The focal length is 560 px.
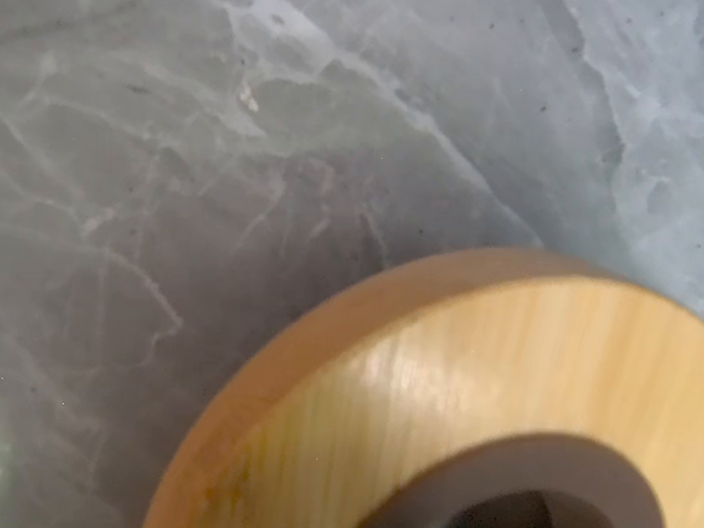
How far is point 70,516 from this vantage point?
91mm

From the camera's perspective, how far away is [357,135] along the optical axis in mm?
100

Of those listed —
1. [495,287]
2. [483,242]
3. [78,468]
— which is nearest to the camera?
[495,287]

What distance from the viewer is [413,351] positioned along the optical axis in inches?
2.59

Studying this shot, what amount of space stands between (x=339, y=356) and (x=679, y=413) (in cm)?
5.1

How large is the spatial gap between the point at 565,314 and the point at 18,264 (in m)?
0.079

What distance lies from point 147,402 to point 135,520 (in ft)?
0.067

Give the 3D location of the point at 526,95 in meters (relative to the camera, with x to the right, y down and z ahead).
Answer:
(0.031, -0.029, 0.110)

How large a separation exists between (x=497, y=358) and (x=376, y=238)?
0.039m

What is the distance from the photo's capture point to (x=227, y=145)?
0.092 meters

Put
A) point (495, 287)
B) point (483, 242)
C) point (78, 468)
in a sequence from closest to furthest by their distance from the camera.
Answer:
point (495, 287)
point (78, 468)
point (483, 242)

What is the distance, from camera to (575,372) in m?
0.075

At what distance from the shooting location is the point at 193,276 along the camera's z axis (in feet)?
0.306

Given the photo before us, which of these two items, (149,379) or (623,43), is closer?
(149,379)

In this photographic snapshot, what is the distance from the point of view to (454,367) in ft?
0.224

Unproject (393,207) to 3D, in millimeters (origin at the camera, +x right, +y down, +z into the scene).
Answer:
(7, -10, 104)

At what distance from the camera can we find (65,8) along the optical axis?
3.21 inches

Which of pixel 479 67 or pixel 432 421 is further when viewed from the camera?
pixel 479 67

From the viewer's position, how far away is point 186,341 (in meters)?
0.094

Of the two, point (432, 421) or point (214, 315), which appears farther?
point (214, 315)

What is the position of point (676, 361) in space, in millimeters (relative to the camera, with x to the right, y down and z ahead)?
(42, 12, 81)

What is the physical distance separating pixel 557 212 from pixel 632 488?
50 millimetres
